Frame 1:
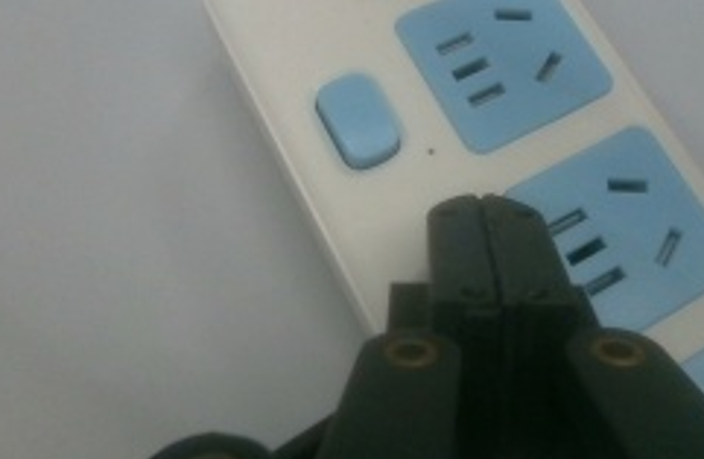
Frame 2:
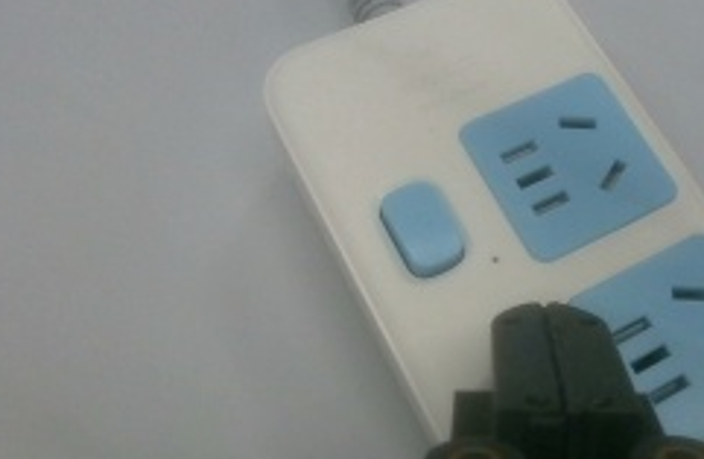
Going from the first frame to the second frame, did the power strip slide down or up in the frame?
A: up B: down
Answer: B
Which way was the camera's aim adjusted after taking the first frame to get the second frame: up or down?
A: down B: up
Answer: B
